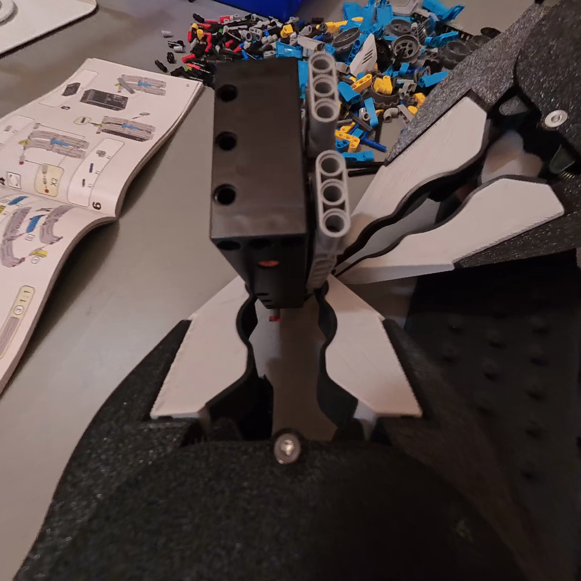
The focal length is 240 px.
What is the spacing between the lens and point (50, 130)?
8.31 inches

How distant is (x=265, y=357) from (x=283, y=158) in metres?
0.133

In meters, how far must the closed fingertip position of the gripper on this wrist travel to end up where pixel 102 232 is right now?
0.158

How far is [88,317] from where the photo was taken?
16.8cm

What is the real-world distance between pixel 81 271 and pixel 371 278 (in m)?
0.205

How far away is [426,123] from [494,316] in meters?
0.130

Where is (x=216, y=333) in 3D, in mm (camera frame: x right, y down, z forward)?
(-26, 15, 86)

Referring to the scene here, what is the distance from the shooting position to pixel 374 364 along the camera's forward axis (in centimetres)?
7.5

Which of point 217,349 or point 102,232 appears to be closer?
point 217,349

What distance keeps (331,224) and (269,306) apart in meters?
0.078

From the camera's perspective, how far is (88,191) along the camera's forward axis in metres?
0.195

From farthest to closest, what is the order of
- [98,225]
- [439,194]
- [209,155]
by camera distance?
[209,155]
[98,225]
[439,194]

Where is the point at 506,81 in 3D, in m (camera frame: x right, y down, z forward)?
(0.089, -0.086, 0.100)

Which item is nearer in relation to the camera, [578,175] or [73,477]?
[73,477]

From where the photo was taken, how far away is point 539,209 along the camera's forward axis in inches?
3.84

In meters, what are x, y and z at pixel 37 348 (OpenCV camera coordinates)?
(-0.164, 0.038, 0.158)

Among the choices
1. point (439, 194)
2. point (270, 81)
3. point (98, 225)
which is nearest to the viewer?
point (270, 81)

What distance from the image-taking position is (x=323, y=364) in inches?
2.98

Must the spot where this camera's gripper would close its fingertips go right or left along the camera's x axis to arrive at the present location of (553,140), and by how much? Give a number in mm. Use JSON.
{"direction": "right", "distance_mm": 103}

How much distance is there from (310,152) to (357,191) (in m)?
0.171

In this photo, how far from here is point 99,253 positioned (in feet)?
0.612

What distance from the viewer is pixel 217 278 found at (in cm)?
18.6

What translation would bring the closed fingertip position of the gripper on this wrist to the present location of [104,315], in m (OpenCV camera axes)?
(-0.129, 0.032, 0.017)

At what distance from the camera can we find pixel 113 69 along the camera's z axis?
263 mm

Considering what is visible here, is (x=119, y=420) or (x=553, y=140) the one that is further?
(x=553, y=140)

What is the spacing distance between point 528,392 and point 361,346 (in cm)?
13.9

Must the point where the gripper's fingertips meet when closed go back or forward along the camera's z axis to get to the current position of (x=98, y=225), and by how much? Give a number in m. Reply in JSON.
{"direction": "forward", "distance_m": 0.032}
